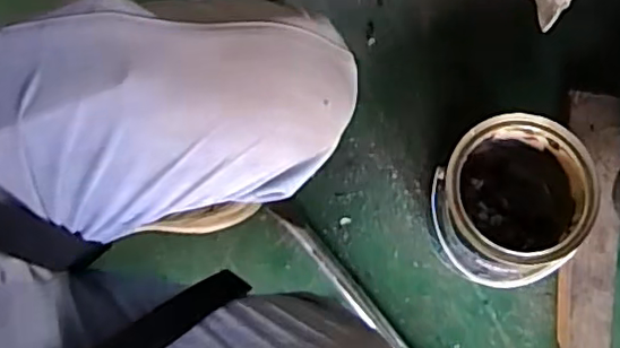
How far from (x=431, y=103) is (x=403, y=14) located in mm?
130

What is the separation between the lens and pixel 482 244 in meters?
0.682

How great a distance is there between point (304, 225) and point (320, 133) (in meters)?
0.393

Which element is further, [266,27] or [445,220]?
[445,220]

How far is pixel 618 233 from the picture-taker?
805mm

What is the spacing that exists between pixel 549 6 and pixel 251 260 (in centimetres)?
49.8

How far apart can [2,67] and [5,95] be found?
2.1 cm

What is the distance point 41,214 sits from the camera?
0.517 metres

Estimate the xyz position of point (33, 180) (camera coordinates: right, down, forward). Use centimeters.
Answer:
(-18.9, 0.4, 49.2)

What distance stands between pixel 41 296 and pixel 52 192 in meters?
0.079

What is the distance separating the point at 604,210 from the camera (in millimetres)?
806

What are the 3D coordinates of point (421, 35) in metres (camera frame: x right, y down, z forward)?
(0.148, -0.184, 0.910)

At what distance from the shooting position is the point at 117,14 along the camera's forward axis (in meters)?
0.463

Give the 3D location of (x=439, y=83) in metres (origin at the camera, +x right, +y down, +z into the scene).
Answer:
(0.170, -0.119, 0.896)

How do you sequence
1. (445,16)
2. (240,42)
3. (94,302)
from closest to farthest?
(240,42) → (94,302) → (445,16)

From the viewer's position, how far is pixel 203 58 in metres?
0.449

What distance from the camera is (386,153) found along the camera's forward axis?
34.21 inches

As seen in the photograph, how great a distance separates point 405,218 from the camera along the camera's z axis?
844 millimetres

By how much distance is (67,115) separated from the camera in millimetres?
458

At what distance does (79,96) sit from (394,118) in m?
0.501

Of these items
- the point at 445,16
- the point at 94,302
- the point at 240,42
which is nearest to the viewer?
the point at 240,42

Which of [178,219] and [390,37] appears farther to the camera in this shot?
[390,37]
